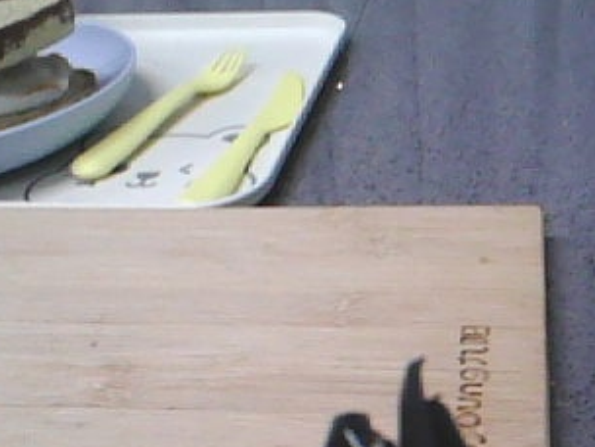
- camera to the spot at pixel (402, 167) distance pls
In centimeters, please.
- 47.5 cm
- How much distance separates the camera from the spot at pixel (355, 169), in centimeters?
- 47.9 cm
- how far away is the spot at pixel (196, 138) from the camera in this shot
In centimeters, please.
- 52.4 cm
